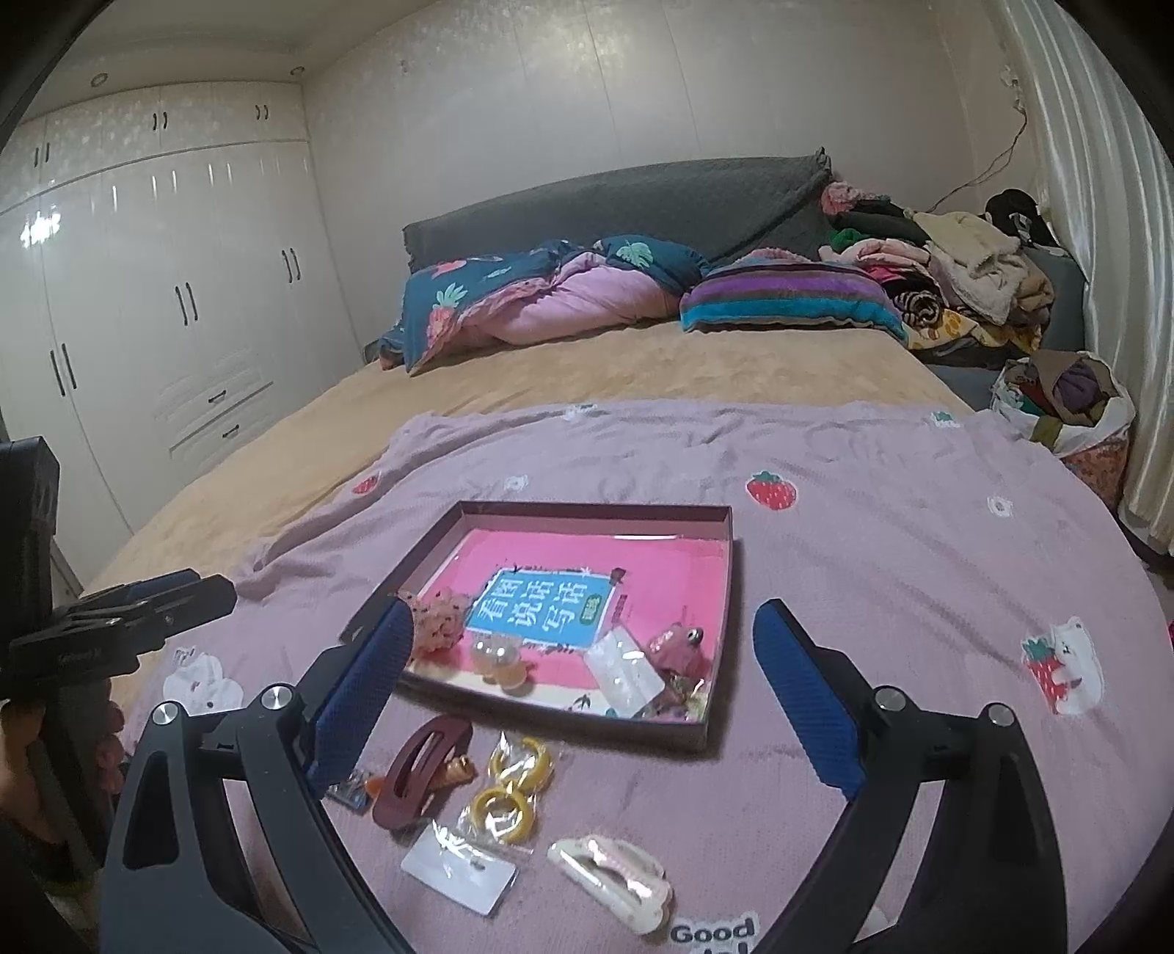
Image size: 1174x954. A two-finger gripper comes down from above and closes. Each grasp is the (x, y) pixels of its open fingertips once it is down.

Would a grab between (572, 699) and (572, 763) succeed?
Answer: Yes

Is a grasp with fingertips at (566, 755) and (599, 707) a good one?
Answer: Yes

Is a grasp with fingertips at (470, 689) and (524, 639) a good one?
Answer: Yes

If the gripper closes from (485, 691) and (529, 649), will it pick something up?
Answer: Yes

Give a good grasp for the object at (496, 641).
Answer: [[482, 690], [525, 647]]

